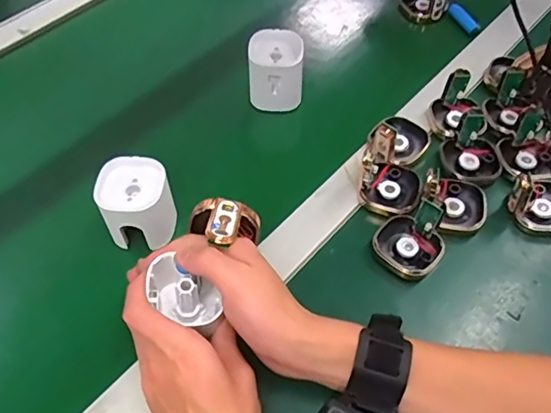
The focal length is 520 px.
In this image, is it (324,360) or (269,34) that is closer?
(324,360)

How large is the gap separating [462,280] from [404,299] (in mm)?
55

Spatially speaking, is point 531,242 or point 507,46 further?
point 507,46

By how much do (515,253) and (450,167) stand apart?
9.7 cm

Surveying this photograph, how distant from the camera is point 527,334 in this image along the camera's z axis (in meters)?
0.41

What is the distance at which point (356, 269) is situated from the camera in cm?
44.2

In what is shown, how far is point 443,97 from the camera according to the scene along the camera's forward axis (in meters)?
0.54

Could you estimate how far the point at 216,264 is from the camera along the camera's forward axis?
0.34m

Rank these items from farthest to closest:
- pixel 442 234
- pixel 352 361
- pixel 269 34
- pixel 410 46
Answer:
1. pixel 410 46
2. pixel 269 34
3. pixel 442 234
4. pixel 352 361

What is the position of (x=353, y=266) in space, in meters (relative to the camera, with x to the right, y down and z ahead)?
(0.066, 0.051, 0.442)

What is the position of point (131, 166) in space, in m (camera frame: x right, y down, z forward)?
(-0.120, -0.033, 0.436)

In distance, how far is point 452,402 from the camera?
32.5cm

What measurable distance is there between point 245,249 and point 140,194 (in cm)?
11.8

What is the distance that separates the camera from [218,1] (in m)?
0.84

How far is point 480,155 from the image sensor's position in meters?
0.50

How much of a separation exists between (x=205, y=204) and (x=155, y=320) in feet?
0.33

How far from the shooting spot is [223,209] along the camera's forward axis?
38.3 centimetres

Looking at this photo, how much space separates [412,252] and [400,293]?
1.55 inches

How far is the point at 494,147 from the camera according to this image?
1.707ft

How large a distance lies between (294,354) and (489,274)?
203mm

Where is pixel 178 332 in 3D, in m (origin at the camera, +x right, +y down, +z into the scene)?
(-0.062, 0.080, 0.333)

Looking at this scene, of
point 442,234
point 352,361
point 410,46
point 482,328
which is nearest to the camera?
point 352,361

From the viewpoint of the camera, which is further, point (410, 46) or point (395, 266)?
point (410, 46)
